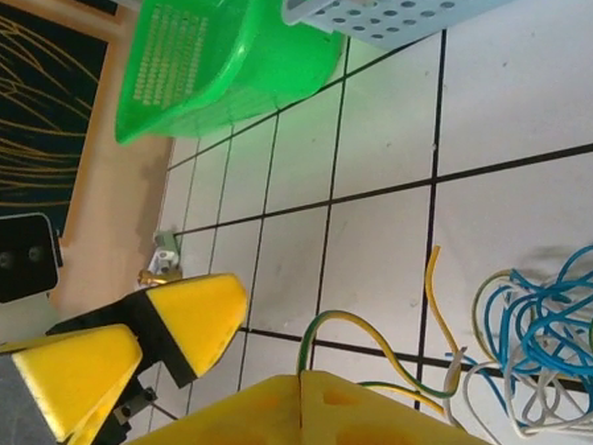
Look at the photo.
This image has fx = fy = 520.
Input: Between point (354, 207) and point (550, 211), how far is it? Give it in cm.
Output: 14.4 cm.
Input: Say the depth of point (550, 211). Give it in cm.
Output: 23.5 cm.
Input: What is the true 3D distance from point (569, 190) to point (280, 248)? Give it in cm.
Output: 24.3 cm.
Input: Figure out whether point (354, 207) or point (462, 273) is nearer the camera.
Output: Point (462, 273).
